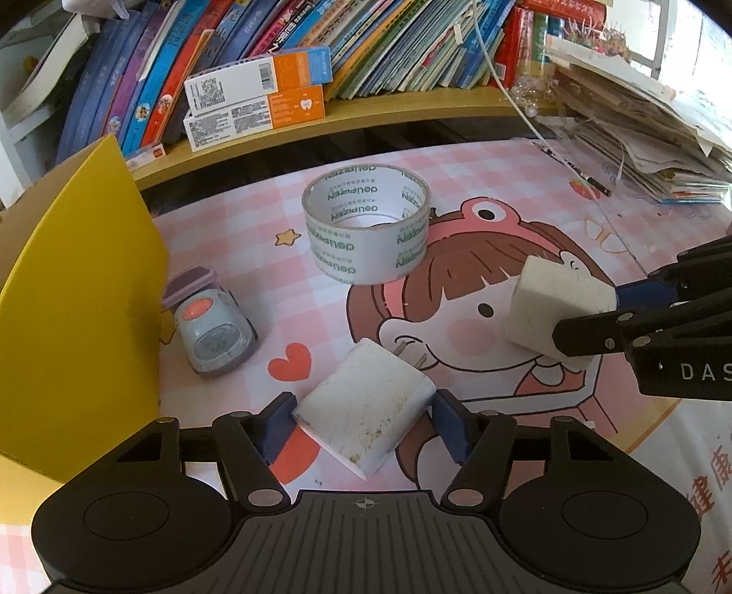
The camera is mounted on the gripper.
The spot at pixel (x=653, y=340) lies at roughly 81 mm from the camera.
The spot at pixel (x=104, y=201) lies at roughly 148 mm from the camera.
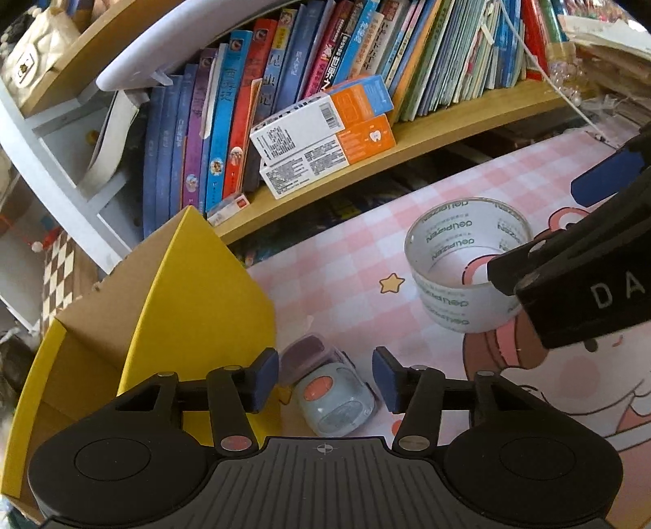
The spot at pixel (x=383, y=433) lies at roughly 157 mm from the camera.
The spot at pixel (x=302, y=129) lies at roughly 273 mm from the camera.
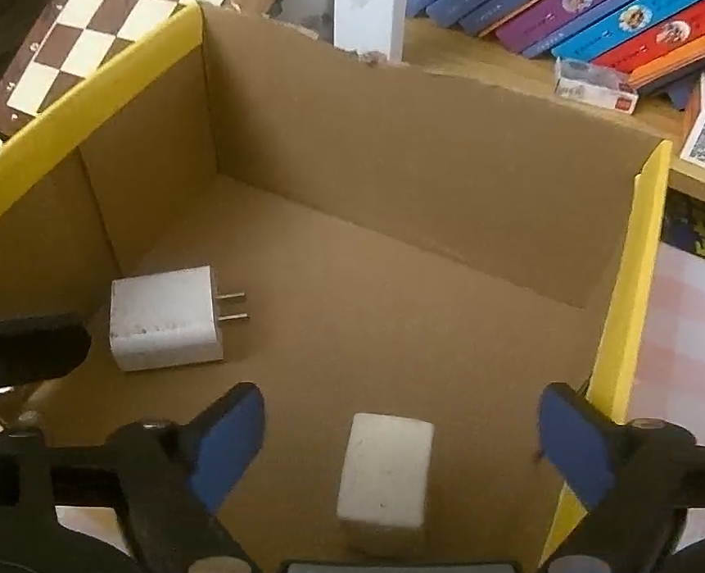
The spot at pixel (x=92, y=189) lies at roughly 266 mm from the camera.
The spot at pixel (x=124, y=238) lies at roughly 305 mm from the camera.
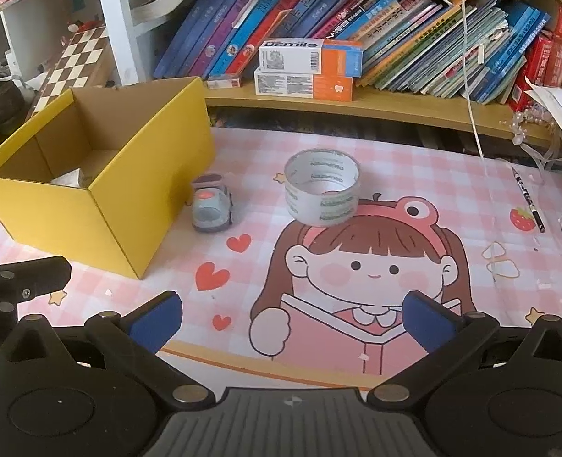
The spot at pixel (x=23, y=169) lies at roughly 366 mm from the camera.
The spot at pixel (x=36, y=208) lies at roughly 279 mm from the camera.
